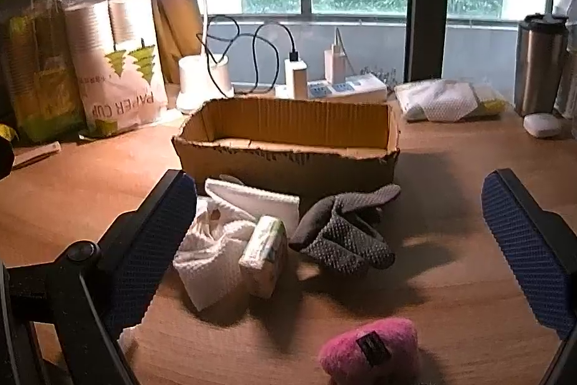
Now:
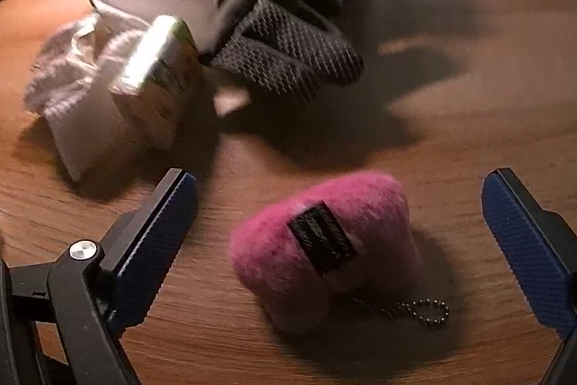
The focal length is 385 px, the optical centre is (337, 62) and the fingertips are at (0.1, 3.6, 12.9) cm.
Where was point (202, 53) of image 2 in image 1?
[293, 243]
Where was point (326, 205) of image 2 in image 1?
[376, 333]
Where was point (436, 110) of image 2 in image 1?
[437, 283]
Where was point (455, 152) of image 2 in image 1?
[446, 308]
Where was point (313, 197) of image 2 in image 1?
[369, 329]
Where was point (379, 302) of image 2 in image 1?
[398, 383]
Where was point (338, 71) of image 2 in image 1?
[380, 261]
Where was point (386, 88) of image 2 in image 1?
[406, 269]
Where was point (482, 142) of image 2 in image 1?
[464, 302]
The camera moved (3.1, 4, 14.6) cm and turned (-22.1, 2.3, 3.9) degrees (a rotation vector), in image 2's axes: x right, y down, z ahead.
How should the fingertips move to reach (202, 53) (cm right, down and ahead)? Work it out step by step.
Same point in image 1: (293, 243)
Lens distortion: large, but it mostly cancels out here
Without the rotation = (293, 243) rotated by (22.1, -2.3, -3.9) degrees = (289, 86)
Parallax in x = 289 − 202 = 87 px
Pixels from centre = 289 − 337 = -48 px
Depth = (focal length × move right − pixels from centre × move ahead) ÷ parallax = (385 × 3.1 − (-48) × 14.6) ÷ 87 = (1193.5 − (-700.8)) ÷ 87 = 1894.3 ÷ 87 = 21.8 cm
Right of the camera ≈ -8.0 cm
Down from the camera ≈ -0.5 cm
Offset = (right, down, depth) − fingertips = (-8.0, -0.5, 21.8) − (0.1, 3.6, 12.9) = (-8.1, -4.1, 8.9) cm
Would the fingertips close on that exact spot? no
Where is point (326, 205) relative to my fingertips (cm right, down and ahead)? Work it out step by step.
Same point in image 1: (376, 333)
Lens distortion: too large to triangulate
Depth ≈ 13.4 cm
Right of the camera ≈ -0.4 cm
Down from the camera ≈ 5.2 cm
Offset = (right, down, depth) − fingertips = (-0.4, 5.2, 13.4) − (0.1, 3.6, 12.9) = (-0.5, 1.6, 0.5) cm
Would the fingertips close on that exact spot? maybe
